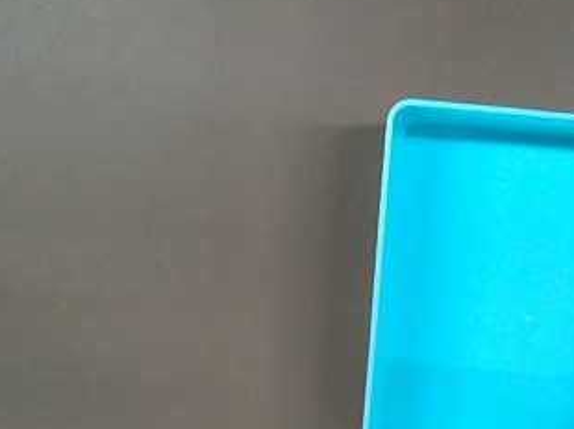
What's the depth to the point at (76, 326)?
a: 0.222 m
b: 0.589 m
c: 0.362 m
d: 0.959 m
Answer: b: 0.589 m
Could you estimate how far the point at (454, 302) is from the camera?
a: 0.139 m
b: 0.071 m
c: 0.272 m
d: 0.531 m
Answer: d: 0.531 m
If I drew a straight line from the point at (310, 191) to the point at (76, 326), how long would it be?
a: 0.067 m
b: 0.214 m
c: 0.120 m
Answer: b: 0.214 m
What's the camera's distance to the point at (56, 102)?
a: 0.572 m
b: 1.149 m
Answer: a: 0.572 m
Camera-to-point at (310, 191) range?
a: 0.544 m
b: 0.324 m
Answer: a: 0.544 m
